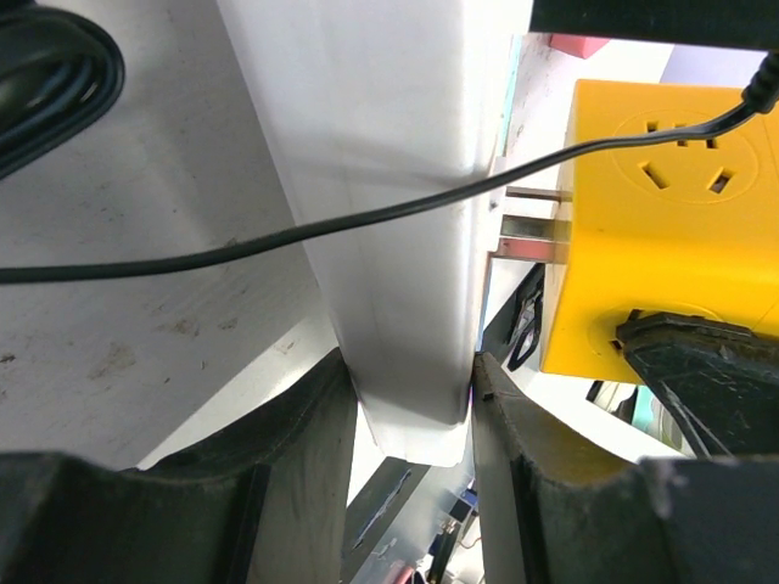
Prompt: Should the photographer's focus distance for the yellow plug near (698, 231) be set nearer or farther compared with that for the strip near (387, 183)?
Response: Farther.

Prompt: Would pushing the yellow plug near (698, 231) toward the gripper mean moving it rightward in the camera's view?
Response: No.

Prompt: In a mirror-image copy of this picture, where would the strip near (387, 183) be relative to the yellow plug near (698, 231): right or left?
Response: Right.

